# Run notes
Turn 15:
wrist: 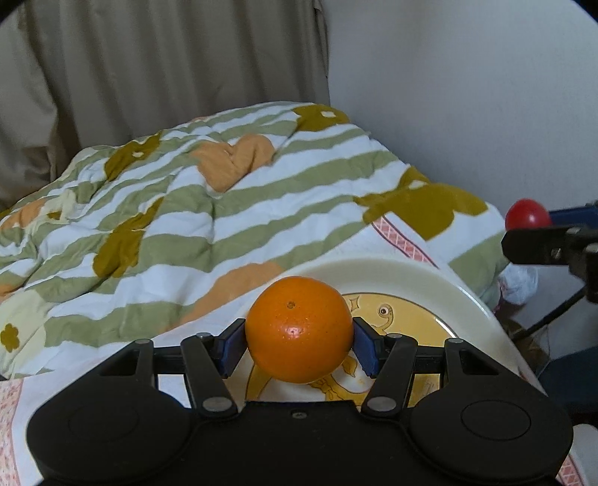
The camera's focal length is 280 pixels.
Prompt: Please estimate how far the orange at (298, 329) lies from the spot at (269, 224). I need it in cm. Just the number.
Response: 43.5

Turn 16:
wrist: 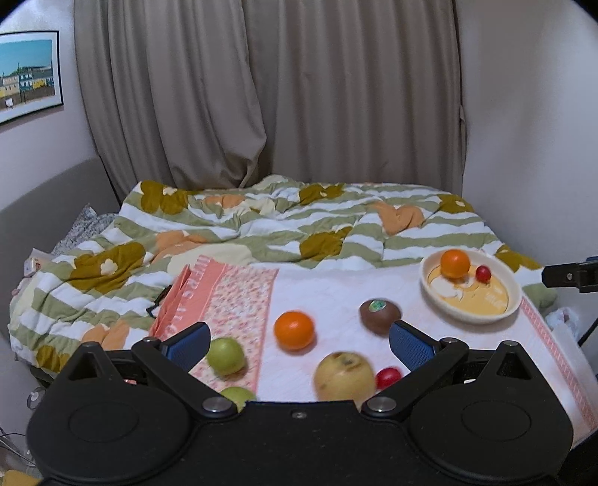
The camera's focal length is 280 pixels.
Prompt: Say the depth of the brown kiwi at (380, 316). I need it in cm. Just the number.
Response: 36.9

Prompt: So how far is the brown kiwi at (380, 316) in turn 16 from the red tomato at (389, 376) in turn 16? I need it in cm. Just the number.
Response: 9.3

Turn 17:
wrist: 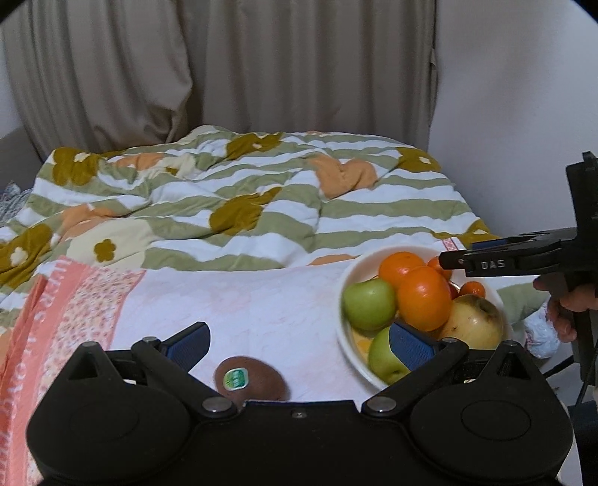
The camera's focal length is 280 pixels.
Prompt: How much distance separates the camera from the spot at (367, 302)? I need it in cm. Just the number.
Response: 24.7

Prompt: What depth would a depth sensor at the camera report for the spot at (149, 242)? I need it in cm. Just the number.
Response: 63.8

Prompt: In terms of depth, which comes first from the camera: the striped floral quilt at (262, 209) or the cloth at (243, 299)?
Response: cloth

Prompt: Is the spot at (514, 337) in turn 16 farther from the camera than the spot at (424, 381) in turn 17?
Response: Yes.

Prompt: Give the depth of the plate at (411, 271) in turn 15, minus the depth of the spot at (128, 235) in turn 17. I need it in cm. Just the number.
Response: -43.5

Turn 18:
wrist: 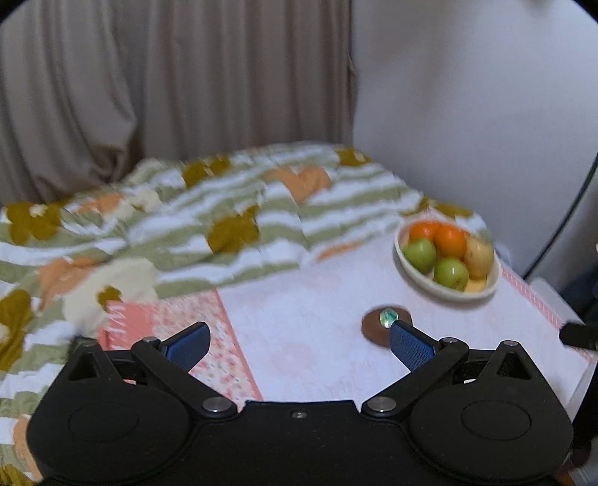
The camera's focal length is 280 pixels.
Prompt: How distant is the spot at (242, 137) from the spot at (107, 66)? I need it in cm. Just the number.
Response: 77.6

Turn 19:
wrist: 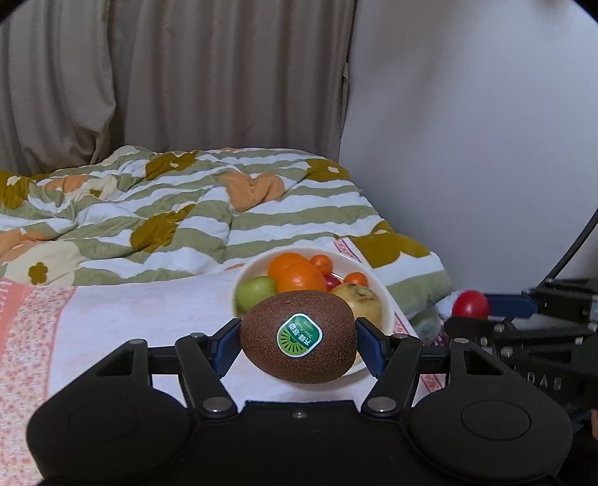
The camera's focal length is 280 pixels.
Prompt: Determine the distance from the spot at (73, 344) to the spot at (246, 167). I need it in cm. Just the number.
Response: 93.6

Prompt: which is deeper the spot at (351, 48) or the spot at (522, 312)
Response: spot at (351, 48)

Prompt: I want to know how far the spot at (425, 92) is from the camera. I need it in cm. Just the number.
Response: 74.5

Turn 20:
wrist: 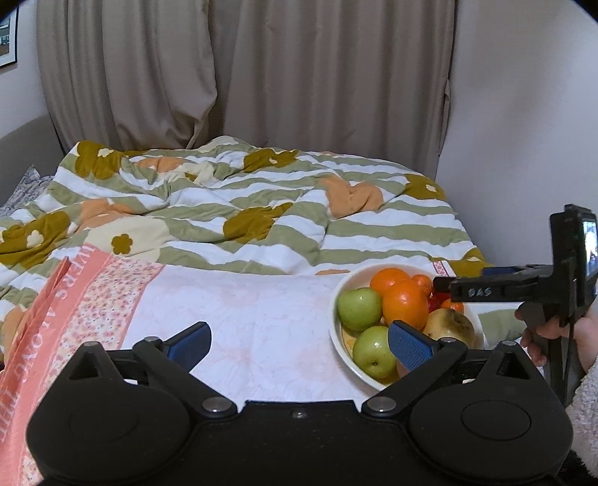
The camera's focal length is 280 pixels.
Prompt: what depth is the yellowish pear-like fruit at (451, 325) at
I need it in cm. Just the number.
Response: 25.9

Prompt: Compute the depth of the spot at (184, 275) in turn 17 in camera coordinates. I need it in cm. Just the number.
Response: 35.4

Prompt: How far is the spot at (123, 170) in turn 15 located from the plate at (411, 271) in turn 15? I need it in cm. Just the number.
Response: 87.8

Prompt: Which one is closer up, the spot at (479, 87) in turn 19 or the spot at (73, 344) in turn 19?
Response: spot at (73, 344) in turn 19

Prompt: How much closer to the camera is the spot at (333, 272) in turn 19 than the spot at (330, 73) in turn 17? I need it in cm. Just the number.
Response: 65.0

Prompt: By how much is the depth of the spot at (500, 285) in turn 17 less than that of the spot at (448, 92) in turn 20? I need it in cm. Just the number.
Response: 52.3

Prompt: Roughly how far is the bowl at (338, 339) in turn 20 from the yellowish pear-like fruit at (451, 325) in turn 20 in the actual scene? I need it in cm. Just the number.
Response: 12.2

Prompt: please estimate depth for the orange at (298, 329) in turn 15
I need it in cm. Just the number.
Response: 12.1

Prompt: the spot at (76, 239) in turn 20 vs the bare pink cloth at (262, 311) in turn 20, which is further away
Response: spot at (76, 239) in turn 20

